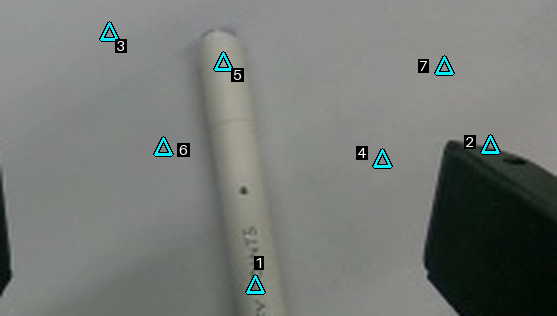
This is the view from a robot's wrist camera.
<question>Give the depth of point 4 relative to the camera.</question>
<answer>17.8 cm</answer>
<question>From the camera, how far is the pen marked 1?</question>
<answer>15.6 cm</answer>
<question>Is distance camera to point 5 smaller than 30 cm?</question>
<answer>yes</answer>
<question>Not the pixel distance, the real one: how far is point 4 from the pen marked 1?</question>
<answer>5.4 cm</answer>
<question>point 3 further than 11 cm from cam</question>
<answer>yes</answer>
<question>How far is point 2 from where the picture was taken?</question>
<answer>18.2 cm</answer>
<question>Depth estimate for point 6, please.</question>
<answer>17.2 cm</answer>
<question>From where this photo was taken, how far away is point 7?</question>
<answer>18.6 cm</answer>
